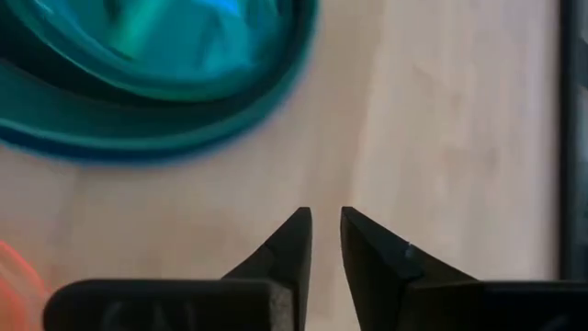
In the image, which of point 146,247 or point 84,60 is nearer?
point 84,60

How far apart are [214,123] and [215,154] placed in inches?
1.59

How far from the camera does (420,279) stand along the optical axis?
5.7 cm

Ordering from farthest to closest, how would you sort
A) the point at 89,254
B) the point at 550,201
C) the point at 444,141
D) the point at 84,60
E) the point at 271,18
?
the point at 550,201, the point at 444,141, the point at 271,18, the point at 89,254, the point at 84,60

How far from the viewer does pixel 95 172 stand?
179 millimetres

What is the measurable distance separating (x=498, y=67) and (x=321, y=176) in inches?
11.42

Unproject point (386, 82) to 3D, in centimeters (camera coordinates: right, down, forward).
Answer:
(8.8, -8.3, 28.5)

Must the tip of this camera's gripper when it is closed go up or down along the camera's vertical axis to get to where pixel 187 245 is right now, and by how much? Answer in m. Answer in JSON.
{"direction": "down", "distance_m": 0.033}

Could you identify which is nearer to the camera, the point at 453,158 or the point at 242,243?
the point at 242,243

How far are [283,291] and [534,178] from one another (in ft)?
1.434

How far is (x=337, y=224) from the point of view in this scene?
244 mm

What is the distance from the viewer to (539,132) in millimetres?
380

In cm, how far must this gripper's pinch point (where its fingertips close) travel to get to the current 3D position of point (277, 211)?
11.8

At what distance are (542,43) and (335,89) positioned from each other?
14.20 inches

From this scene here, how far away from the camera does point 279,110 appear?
0.236 m

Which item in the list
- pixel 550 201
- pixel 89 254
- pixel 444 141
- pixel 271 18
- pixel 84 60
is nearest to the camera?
pixel 84 60

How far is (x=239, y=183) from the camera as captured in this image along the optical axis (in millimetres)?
215

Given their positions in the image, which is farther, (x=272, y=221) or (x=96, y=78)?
(x=272, y=221)

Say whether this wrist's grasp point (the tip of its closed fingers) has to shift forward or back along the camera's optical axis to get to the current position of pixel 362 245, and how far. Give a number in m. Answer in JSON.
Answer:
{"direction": "back", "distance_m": 0.030}

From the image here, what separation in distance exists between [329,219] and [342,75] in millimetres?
127

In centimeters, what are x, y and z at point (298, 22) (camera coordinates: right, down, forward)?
(0.2, -10.1, 20.5)

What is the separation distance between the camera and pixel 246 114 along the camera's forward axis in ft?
0.609

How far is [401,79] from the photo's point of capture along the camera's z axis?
0.294m

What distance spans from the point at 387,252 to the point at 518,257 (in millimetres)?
358

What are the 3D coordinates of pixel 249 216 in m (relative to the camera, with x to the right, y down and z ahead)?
(-0.033, 0.035, 0.215)

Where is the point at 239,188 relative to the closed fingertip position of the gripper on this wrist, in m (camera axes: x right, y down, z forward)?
(-0.051, -0.004, 0.105)

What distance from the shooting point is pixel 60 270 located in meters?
0.166
